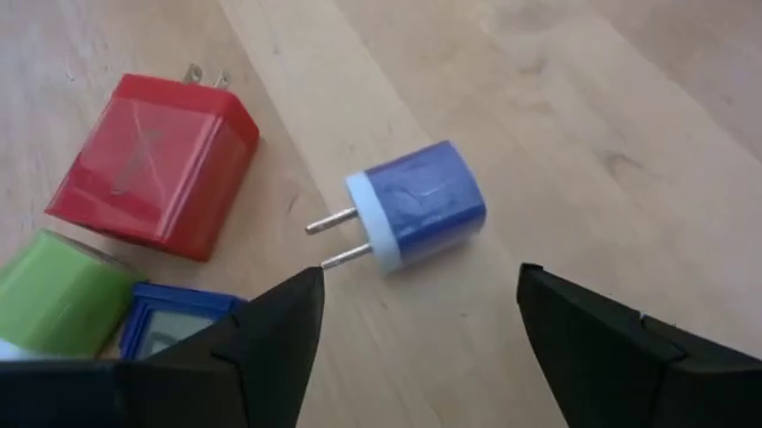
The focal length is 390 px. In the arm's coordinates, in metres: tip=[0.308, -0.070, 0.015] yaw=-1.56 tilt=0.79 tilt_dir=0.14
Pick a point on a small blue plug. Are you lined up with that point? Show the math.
Small blue plug: pixel (419, 208)
Where the gripper would land if it went straight down: (422, 295)
Error right in the image ~ 0.000 m
Error up in the image ~ 0.019 m
Image right, in the arm's axes = (cos(yaw), sin(yaw)) = (cos(-1.56), sin(-1.56)) = (0.011, -1.000)
Image up, in the arm's axes = (-sin(yaw), cos(yaw)) = (1.000, 0.011)
Move = error right * image right + error up * image up = 0.000 * (0.011, -1.000) + 0.019 * (1.000, 0.011) = (0.019, 0.000) m
New position = tip + move = (0.308, -0.070) + (0.019, 0.000) = (0.327, -0.070) m
Length of the move = sqrt(0.019**2 + 0.000**2) = 0.019 m
Lined up (within 0.02 m)? 0.019 < 0.02, so yes
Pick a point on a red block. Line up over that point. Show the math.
Red block: pixel (151, 182)
Where the gripper would land if it went straight down: (422, 295)
Error right in the image ~ -0.083 m
Error up in the image ~ 0.031 m
Image right, in the arm's axes = (cos(yaw), sin(yaw)) = (cos(-1.56), sin(-1.56)) = (0.011, -1.000)
Image up, in the arm's axes = (-sin(yaw), cos(yaw)) = (1.000, 0.011)
Move = error right * image right + error up * image up = -0.083 * (0.011, -1.000) + 0.031 * (1.000, 0.011) = (0.030, 0.083) m
New position = tip + move = (0.308, -0.070) + (0.030, 0.083) = (0.338, 0.013) m
Length of the move = sqrt(0.030**2 + 0.083**2) = 0.088 m
Lined up before the move (within 0.02 m)? 0.088 >= 0.02, so no
